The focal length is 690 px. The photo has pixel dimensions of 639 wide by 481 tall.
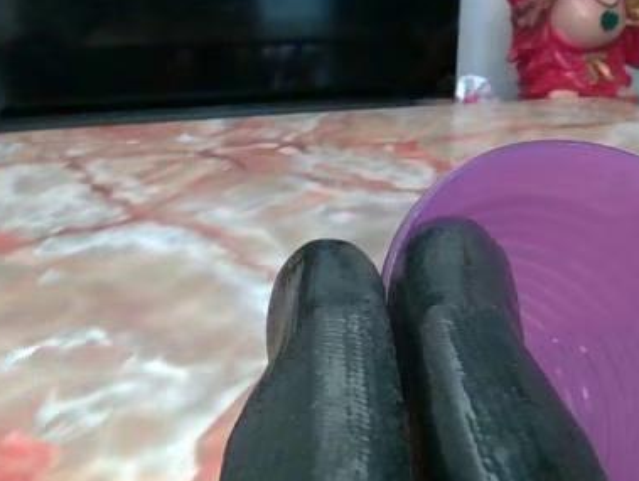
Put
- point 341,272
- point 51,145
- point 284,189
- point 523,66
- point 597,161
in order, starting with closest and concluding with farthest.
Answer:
1. point 341,272
2. point 597,161
3. point 284,189
4. point 51,145
5. point 523,66

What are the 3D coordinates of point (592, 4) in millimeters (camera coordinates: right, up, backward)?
(536, 465, -1312)

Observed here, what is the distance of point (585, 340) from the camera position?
0.463 ft

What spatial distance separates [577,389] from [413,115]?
0.792 metres

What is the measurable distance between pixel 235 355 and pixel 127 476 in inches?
4.00

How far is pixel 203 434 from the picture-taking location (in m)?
0.330

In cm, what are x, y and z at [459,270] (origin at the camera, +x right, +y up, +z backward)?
(1.9, -0.4, -9.1)

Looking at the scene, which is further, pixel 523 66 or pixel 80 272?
pixel 523 66

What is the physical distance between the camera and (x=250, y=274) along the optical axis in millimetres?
486

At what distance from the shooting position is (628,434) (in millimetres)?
135

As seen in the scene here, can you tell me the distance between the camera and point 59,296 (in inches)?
18.34

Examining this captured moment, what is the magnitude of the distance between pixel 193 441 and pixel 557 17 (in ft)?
4.126

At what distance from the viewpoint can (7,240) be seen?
0.557 metres

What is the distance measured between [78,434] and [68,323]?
4.55 inches

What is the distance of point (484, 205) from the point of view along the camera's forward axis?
5.05 inches

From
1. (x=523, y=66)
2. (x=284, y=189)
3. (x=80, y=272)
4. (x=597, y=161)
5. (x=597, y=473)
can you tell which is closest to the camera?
(x=597, y=473)

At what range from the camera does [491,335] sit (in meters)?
0.074

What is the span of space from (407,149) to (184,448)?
0.517 m

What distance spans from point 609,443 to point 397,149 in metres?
0.649

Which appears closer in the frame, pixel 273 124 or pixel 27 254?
pixel 27 254

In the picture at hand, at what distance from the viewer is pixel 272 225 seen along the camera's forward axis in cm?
57.0

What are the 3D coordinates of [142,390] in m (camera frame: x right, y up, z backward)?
(-0.095, -0.080, -0.363)

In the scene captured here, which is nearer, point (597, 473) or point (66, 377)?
point (597, 473)
